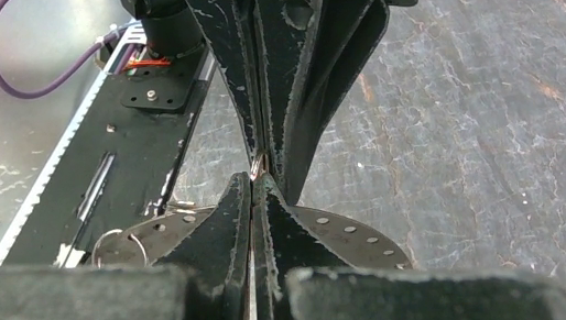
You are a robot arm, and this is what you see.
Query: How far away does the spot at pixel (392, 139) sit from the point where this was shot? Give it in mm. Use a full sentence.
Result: From where the picture was taken, the spot at pixel (392, 139) is about 437 mm away.
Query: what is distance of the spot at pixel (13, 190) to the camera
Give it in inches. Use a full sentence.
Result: Measured from the camera, the spot at pixel (13, 190) is 16.8 in away.
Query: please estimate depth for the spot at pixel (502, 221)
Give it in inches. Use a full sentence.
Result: Measured from the camera, the spot at pixel (502, 221) is 14.9 in away.
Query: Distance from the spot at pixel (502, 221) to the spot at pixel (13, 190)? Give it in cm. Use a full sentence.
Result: The segment joining the spot at pixel (13, 190) and the spot at pixel (502, 221) has a length of 42.1 cm.
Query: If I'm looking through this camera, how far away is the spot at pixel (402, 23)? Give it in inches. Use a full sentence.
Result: Seen from the camera, the spot at pixel (402, 23) lies at a depth of 21.2 in.
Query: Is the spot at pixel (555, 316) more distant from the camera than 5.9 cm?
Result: no
